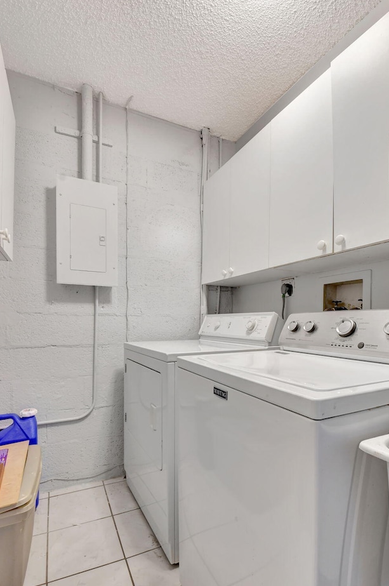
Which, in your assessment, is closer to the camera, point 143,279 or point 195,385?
point 195,385

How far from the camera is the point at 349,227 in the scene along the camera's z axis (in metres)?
1.22

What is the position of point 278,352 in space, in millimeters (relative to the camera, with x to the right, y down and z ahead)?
(401, 281, 1456)

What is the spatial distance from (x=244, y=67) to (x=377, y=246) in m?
1.38

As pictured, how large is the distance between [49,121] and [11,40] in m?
0.42

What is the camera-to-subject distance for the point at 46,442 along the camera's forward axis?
1.89 meters

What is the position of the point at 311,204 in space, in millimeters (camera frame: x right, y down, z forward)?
(538, -407, 1404)

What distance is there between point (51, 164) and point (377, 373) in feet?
6.91

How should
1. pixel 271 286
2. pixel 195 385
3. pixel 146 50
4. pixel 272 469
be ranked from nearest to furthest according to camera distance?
pixel 272 469 < pixel 195 385 < pixel 146 50 < pixel 271 286

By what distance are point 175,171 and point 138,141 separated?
339 millimetres

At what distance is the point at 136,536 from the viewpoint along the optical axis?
5.01ft

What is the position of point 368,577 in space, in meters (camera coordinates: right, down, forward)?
(0.38, 0.62, 0.67)

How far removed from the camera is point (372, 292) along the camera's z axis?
148 centimetres

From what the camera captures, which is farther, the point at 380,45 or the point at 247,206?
the point at 247,206

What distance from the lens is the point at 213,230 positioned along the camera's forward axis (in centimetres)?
228

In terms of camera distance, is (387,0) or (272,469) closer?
(272,469)

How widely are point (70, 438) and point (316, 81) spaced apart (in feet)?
7.87

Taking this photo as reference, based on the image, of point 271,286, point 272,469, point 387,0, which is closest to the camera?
point 272,469

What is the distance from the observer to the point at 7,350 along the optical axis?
5.97 ft

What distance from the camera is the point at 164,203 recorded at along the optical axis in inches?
91.9

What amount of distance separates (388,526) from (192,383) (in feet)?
2.07

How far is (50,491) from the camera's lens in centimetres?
189

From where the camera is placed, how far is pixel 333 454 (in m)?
0.62
